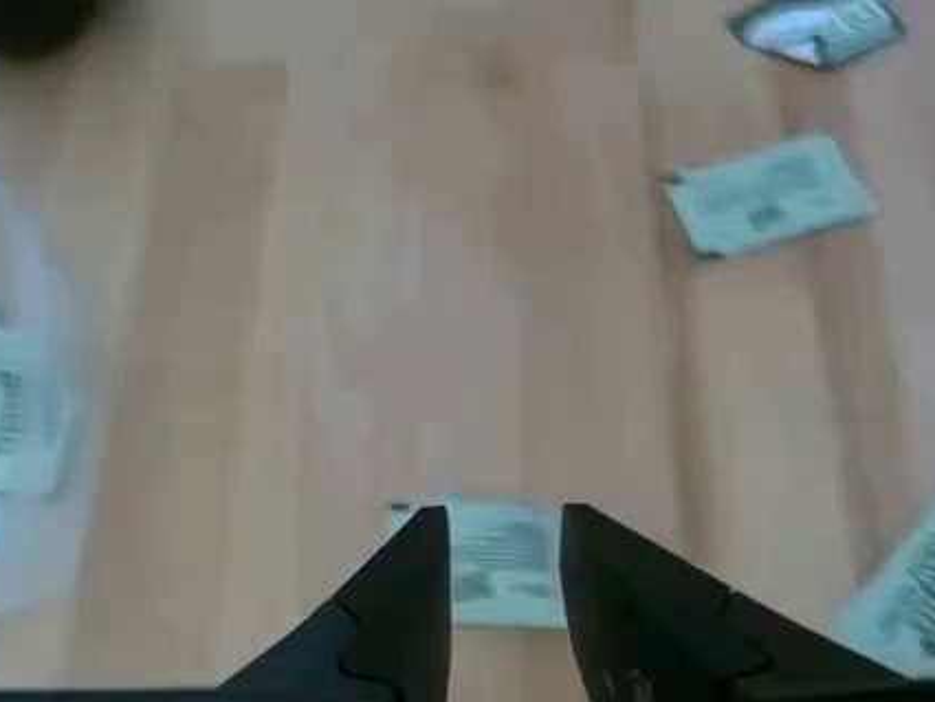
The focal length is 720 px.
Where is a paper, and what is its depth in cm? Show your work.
Pixel: (782, 194)
Edges: (680, 220), (852, 174)
Span in the image = sqrt((852 - 680)^2 + (220 - 174)^2) = 178 px
True span ≈ 6.1 cm
Depth = focal length * true span / span in the image = 720 * 6.1 / 178 = 24.7 cm
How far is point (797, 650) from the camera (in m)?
0.062
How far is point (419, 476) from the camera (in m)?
0.223
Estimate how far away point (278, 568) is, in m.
0.218
